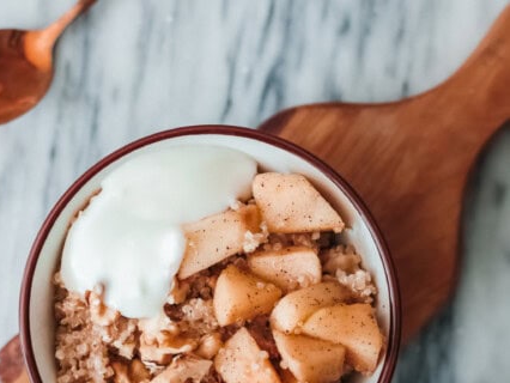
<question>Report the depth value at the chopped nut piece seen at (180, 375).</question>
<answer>41.0 centimetres</answer>
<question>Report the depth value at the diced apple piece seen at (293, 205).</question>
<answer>41.8 centimetres</answer>
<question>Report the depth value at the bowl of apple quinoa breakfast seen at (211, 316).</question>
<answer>41.9 centimetres</answer>
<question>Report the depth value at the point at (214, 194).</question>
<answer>42.0 centimetres</answer>
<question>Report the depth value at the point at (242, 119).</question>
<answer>49.3 centimetres</answer>
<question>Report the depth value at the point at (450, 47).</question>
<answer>49.4 centimetres</answer>
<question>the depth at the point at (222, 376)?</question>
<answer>41.5 centimetres</answer>
